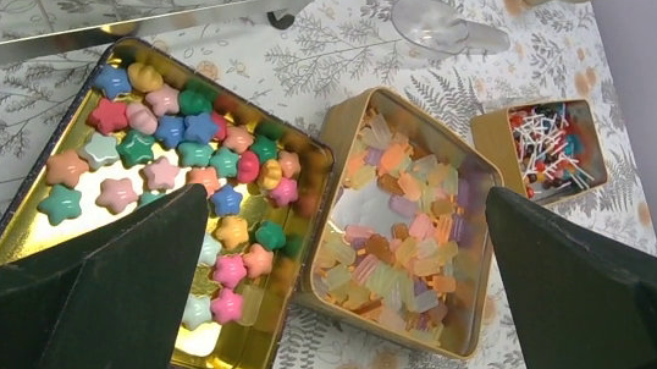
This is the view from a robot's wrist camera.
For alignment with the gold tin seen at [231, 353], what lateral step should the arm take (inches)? Left 3.2 inches.
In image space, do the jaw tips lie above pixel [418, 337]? Yes.
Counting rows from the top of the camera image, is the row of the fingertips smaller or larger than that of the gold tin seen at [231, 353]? Smaller.
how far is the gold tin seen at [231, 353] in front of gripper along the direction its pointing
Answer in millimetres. 15 millimetres.
